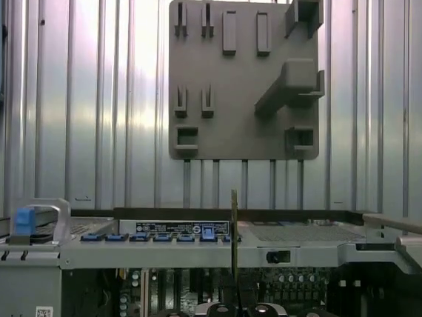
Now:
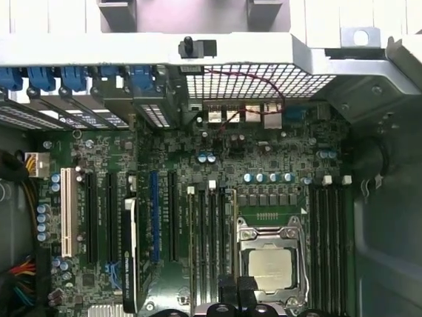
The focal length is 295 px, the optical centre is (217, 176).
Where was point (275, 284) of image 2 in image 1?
out of view
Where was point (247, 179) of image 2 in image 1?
[281, 280]
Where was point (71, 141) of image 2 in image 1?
hidden
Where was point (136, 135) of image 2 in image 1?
hidden
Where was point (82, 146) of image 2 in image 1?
hidden
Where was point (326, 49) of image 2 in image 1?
[356, 244]
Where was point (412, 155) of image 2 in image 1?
[408, 291]
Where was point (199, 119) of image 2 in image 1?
hidden
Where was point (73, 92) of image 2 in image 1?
hidden
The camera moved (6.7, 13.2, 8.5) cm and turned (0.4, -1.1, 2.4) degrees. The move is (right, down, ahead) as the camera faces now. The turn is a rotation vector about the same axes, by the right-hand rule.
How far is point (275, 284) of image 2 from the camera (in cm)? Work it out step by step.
In image 1: out of view, so can't triangulate
Estimated depth ≈ 29.3 cm
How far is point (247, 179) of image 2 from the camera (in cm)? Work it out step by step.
In image 1: (281, 280)
Lens distortion: small
With the camera's turn undone = (281, 280) rotated by (-0.4, 1.1, -2.4) degrees = (292, 280)
Disparity in y = 280 − 179 = 101 px
Pixels from centre = 280 − 176 = 104 px
Depth = (focal length × move down − pixels from centre × move ahead) ÷ disparity = (295 × 13.2 − 104 × 8.5) ÷ 101 = (3894 − 884) ÷ 101 = 3010 ÷ 101 = 29.8 cm
